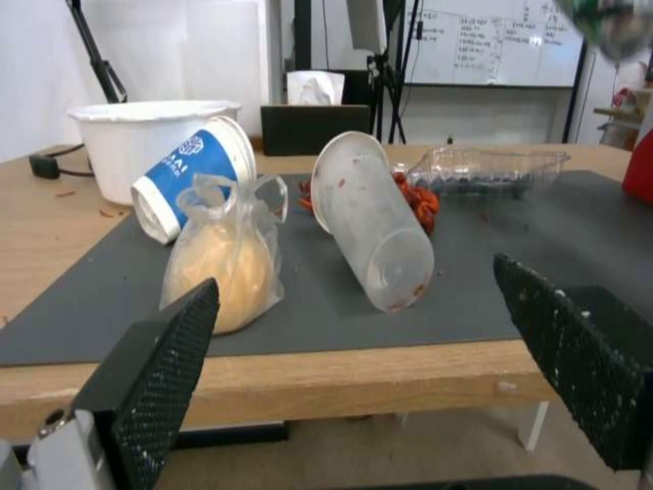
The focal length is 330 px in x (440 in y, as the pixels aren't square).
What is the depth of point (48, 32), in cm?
69.3
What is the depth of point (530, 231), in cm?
39.4
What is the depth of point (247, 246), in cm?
23.8
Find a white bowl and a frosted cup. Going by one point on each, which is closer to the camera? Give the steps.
White bowl: pixel (135, 142), depth ~ 39.7 cm
Frosted cup: pixel (374, 219), depth ~ 25.4 cm
Depths: 25.4 < 39.7
Answer: frosted cup
